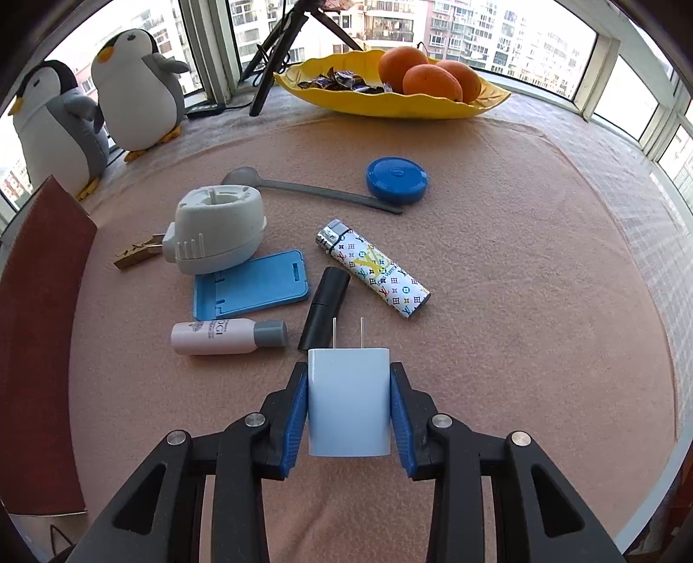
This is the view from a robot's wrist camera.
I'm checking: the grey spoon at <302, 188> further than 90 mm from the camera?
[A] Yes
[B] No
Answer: A
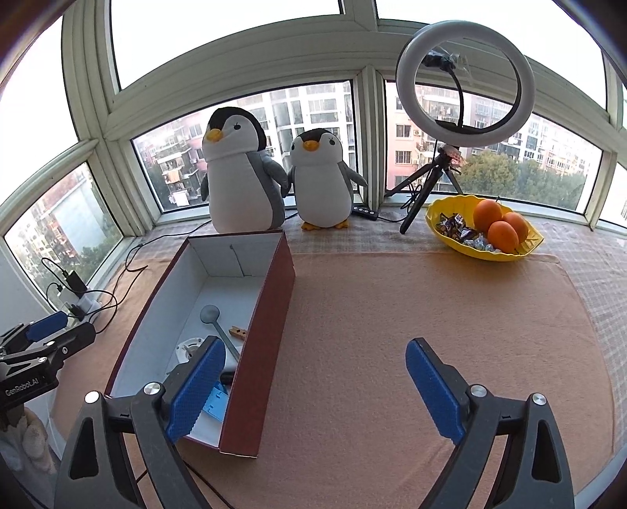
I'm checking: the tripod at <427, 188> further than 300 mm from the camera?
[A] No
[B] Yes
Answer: B
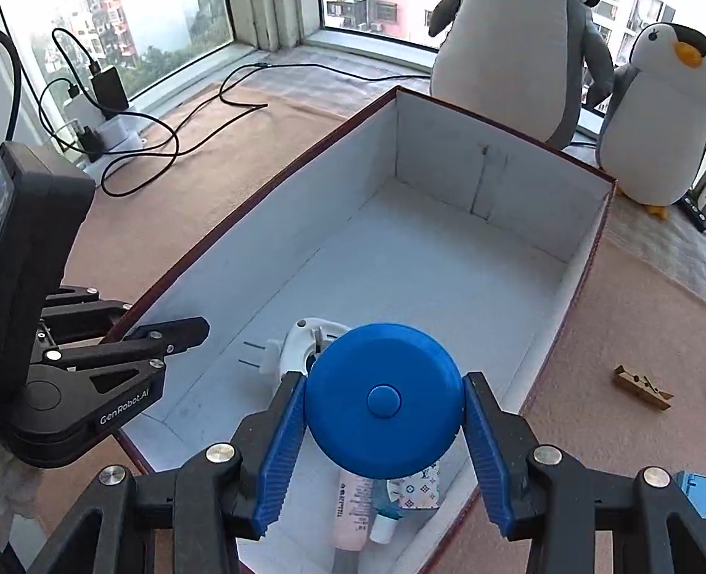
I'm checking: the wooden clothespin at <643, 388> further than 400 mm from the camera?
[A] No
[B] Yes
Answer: A
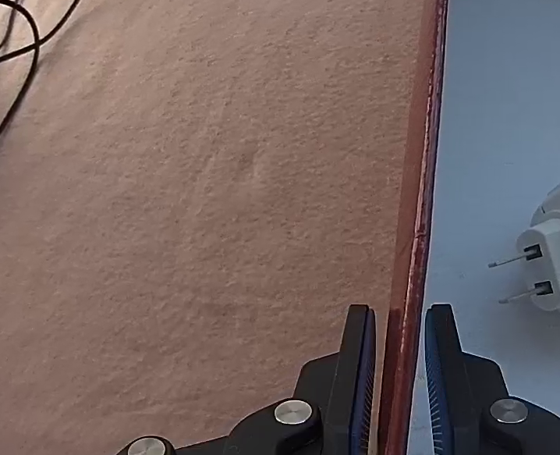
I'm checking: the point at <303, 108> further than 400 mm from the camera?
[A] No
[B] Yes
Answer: A
